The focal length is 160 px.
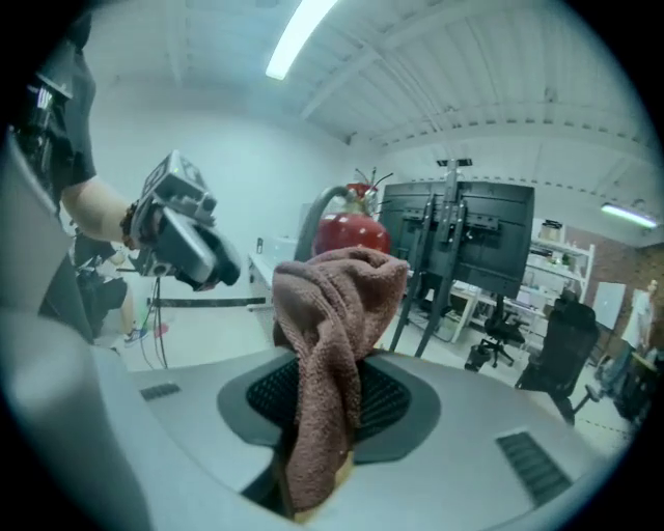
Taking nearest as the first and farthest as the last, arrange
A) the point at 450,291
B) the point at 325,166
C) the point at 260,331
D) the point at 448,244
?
the point at 448,244 < the point at 260,331 < the point at 450,291 < the point at 325,166

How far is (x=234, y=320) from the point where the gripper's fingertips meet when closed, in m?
2.047

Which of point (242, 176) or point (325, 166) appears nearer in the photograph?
point (242, 176)

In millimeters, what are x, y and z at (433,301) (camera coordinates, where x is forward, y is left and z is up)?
(1908, -1408, -535)

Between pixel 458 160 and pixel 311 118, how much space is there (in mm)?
2179

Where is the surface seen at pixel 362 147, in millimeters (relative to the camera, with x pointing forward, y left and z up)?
(2268, -531, 1936)

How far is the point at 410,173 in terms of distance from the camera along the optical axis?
3144 mm

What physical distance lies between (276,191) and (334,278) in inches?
86.36

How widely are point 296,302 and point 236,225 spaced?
6.883 feet

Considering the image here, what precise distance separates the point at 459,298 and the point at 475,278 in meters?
1.728

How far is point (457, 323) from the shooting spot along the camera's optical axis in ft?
6.686

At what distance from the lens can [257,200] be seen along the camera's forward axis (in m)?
1.831

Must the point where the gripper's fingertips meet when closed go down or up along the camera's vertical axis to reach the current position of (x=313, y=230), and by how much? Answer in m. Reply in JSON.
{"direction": "up", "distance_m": 0.084}

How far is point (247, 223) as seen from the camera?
183.1 centimetres

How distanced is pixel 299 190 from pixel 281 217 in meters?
0.464

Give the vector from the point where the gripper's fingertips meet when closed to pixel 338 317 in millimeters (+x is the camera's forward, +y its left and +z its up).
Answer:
(-28, -11, 24)

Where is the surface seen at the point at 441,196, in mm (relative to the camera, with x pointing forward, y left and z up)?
(964, -812, 487)

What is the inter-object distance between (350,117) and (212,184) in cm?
211.3

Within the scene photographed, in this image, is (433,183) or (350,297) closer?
(350,297)

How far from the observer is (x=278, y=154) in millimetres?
1803

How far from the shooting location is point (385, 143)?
2.304m

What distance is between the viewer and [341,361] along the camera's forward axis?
7.2 centimetres

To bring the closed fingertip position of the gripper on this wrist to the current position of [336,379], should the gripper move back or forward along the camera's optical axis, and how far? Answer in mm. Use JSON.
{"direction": "back", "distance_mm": 35}

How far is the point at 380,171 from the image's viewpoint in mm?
2603

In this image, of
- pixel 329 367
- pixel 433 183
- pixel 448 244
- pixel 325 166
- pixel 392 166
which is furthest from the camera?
pixel 392 166

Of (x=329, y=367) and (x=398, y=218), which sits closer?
(x=329, y=367)

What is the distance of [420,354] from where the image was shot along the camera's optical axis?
2.993ft
